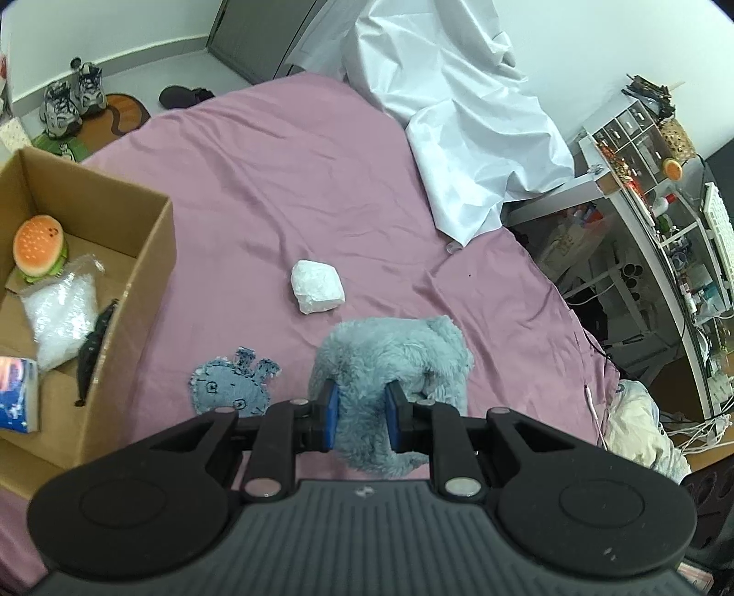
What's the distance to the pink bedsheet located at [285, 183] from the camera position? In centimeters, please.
It's roughly 35.5 centimeters from the lens.
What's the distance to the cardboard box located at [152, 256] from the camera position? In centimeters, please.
It's roughly 17.6 centimeters from the lens.
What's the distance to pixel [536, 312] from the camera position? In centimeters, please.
It's roughly 50.2 centimeters from the lens.
